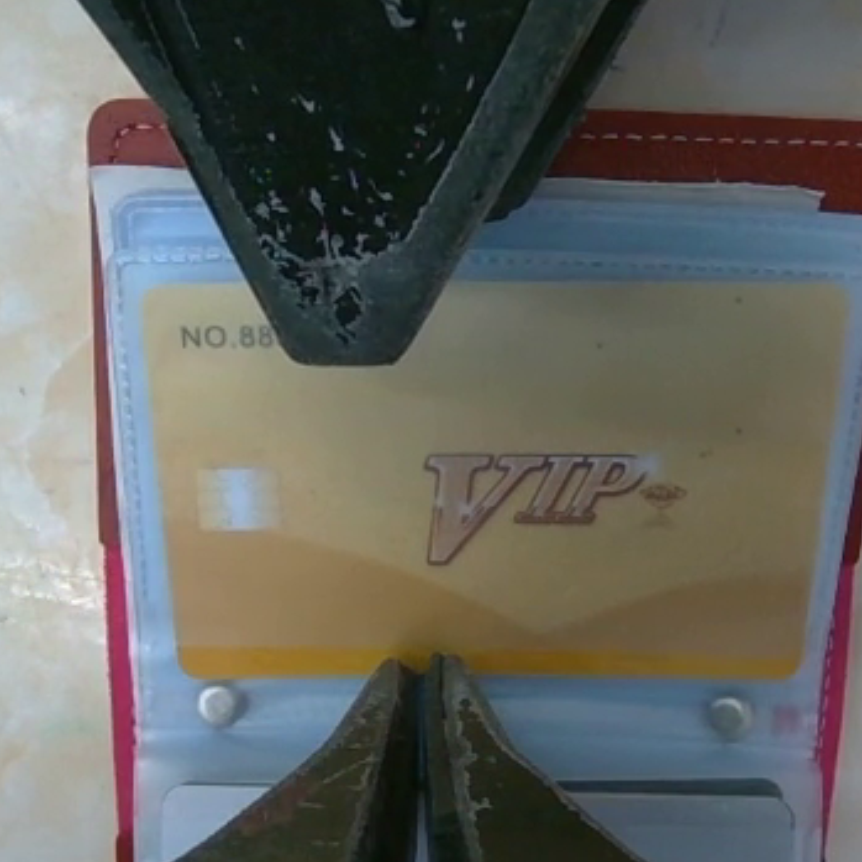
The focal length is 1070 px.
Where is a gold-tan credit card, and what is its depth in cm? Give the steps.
Pixel: (524, 502)
Edges: (159, 480), (826, 480)
Apparent size = 826 - 159 = 667 px
True size ≈ 8.5 cm
Distance = focal length · true size / apparent size = 1070 · 8.5 / 667 = 13.6 cm
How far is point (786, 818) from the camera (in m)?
0.143
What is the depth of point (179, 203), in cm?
12.9
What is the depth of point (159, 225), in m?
0.129
